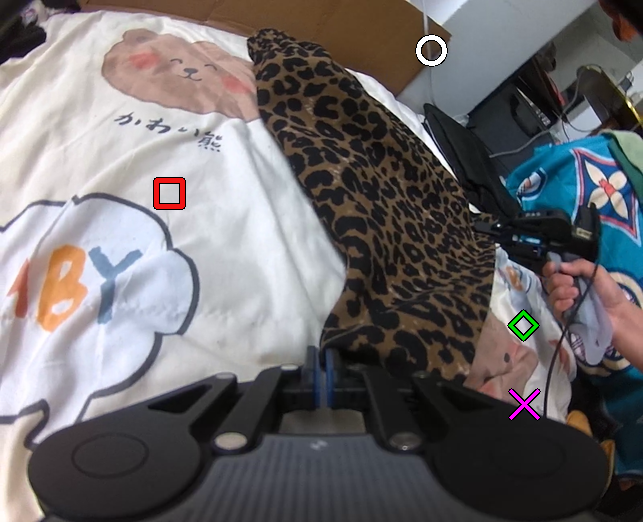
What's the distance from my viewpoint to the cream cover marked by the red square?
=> Around 0.170 m
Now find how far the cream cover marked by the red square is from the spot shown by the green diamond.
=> Around 0.437 m
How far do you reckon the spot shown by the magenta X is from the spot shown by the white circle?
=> Around 0.675 m
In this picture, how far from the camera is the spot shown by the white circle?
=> Around 0.463 m
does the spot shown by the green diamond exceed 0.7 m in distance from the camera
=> No
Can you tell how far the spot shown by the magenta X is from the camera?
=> Around 0.280 m
